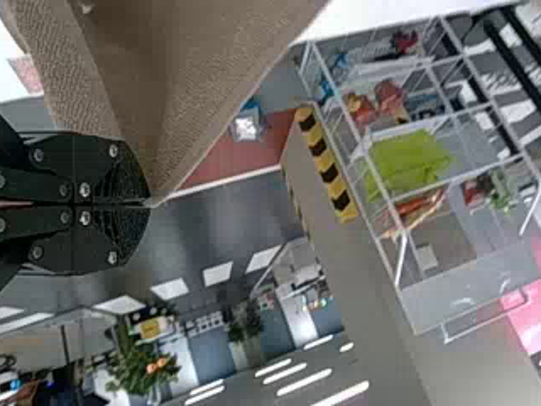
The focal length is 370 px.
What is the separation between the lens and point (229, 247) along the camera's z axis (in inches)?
215.26

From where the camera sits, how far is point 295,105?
235.0cm

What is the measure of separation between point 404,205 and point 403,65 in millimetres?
1042

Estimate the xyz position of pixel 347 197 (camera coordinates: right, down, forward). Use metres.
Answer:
(0.458, -0.036, 2.183)

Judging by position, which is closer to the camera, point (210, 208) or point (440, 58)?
point (440, 58)

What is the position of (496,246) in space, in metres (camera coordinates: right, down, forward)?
(1.298, 0.248, 2.088)

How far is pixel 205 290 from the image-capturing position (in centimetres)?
839.5

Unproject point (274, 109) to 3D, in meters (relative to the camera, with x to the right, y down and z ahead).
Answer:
(0.027, -0.592, 2.311)

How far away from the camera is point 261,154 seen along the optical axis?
9.459 ft

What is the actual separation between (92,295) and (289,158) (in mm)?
3959

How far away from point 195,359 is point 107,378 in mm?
4571

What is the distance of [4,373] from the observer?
6.391 metres

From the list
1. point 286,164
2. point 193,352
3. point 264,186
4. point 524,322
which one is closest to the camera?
point 524,322

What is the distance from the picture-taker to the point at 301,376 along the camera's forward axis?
8.768m

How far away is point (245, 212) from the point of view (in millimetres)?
4168

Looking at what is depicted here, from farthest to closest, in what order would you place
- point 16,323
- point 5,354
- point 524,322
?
point 5,354, point 16,323, point 524,322

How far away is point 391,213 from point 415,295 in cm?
38.0

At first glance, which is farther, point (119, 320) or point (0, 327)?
point (119, 320)

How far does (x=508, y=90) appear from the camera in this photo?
3.458 meters

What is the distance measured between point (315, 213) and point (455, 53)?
1316 mm

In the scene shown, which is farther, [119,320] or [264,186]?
[119,320]

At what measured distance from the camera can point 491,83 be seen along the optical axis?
3136 mm

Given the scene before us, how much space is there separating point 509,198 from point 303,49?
1.200 m
